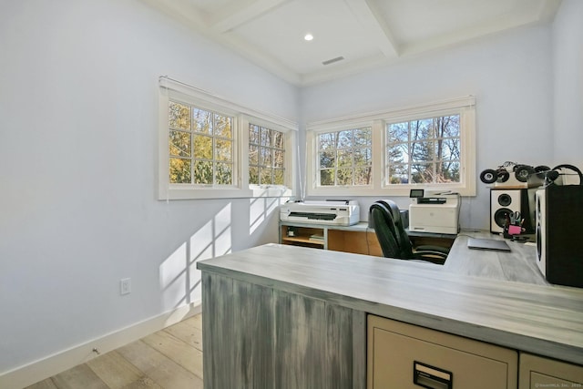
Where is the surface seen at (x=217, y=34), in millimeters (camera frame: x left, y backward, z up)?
(723, -2682, 1562)

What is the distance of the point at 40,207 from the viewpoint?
5.52 ft

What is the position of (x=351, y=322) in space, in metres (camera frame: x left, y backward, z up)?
(-0.17, -0.81, -0.37)

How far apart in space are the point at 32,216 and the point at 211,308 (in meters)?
1.36

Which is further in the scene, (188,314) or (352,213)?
(352,213)

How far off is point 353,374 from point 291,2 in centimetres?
264

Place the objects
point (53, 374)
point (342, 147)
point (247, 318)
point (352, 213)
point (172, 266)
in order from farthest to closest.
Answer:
1. point (342, 147)
2. point (352, 213)
3. point (172, 266)
4. point (53, 374)
5. point (247, 318)

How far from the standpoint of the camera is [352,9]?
232 centimetres

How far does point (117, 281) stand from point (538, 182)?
3.44 metres

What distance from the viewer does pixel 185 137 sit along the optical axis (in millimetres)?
2592

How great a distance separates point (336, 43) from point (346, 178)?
1.64 metres

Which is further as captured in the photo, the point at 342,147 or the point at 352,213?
the point at 342,147

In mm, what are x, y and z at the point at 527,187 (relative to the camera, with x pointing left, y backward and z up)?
(-1927, -2244, 59)

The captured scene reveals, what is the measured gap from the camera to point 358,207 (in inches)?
134

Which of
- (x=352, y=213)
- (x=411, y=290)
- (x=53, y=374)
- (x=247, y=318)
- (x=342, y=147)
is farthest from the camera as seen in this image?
(x=342, y=147)

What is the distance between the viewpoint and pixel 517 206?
2.29 m

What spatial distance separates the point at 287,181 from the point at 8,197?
282 cm

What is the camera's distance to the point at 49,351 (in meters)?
1.71

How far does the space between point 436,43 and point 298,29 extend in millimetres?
1483

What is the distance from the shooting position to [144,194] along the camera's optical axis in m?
2.20

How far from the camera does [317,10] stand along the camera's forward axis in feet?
8.02

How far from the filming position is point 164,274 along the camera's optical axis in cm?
234

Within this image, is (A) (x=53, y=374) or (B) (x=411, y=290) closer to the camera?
(B) (x=411, y=290)
